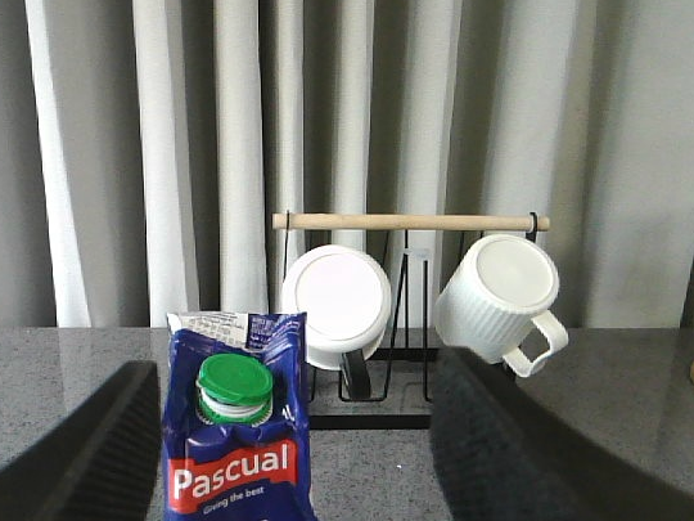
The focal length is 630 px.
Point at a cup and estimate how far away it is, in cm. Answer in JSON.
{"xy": [500, 290], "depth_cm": 49.4}
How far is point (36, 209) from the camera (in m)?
0.727
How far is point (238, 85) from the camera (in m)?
0.644
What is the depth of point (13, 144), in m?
0.695
